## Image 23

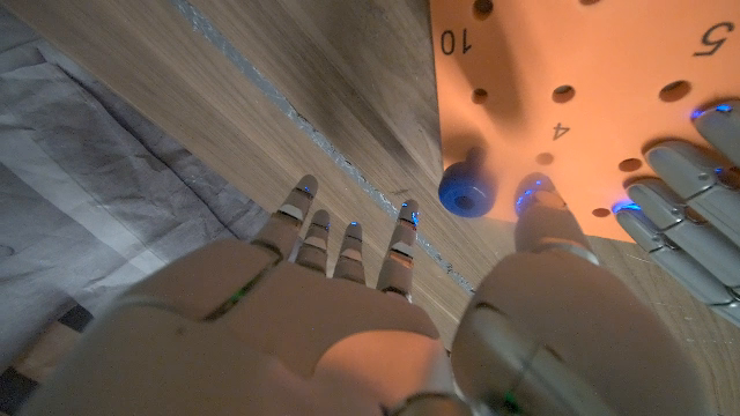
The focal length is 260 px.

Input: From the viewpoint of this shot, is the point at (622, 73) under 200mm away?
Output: yep
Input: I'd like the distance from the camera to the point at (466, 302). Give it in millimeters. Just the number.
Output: 392
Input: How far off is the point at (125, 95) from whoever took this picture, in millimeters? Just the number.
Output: 336
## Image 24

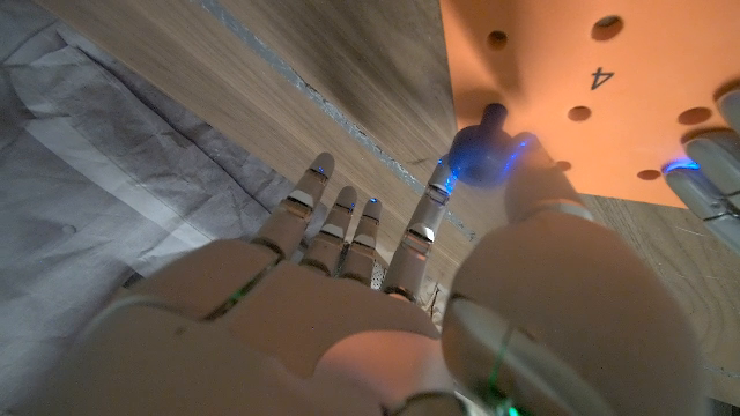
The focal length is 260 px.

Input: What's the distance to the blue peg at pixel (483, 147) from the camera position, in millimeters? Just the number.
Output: 121
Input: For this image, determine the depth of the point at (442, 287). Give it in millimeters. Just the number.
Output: 644
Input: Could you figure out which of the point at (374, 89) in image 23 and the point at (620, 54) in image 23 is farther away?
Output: point at (374, 89) in image 23
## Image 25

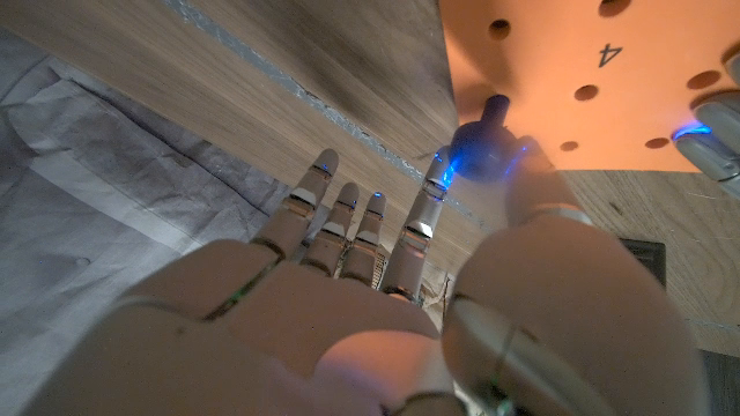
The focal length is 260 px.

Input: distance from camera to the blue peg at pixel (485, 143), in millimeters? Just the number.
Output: 121
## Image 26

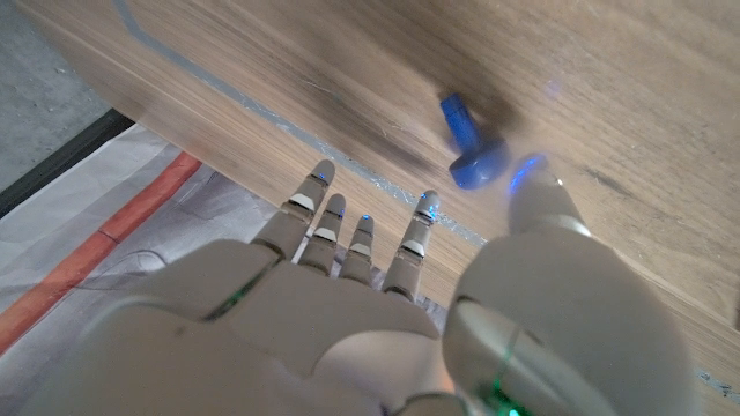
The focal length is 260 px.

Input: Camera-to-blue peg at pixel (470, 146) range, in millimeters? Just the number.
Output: 153
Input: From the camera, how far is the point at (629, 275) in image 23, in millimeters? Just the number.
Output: 213
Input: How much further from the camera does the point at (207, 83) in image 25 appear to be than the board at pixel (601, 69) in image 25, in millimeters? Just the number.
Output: 138
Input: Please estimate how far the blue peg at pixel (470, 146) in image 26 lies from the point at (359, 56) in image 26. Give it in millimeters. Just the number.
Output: 83
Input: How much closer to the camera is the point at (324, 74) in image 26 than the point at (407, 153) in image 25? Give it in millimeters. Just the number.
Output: 67
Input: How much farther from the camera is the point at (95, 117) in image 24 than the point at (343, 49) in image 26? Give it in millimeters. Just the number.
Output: 177
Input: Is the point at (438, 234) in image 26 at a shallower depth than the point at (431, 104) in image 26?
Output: nope
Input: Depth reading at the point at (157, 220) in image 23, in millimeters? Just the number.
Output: 366
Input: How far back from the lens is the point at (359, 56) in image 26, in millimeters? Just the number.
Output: 156
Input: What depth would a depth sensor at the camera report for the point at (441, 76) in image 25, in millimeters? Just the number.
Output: 162
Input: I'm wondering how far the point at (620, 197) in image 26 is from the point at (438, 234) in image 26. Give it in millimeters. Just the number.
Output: 150
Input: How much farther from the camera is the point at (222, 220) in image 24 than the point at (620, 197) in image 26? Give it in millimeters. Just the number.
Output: 268
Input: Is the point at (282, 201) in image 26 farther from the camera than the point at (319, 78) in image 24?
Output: yep
